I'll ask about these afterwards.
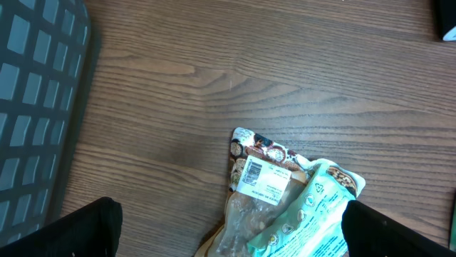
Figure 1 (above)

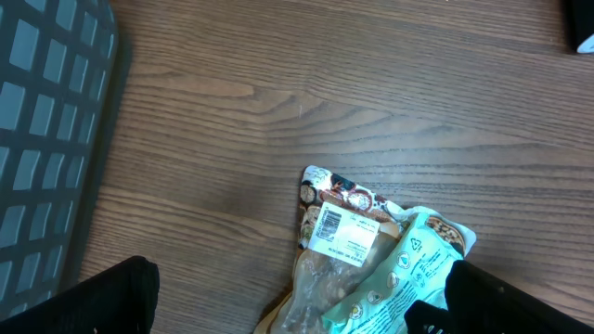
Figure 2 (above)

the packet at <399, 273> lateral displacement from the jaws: Right: 7.6 cm.
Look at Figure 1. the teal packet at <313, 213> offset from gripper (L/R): Right: 8.2 cm.
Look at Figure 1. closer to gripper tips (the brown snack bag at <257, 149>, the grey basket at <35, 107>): The brown snack bag.
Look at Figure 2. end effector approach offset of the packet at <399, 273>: 9.6 cm.
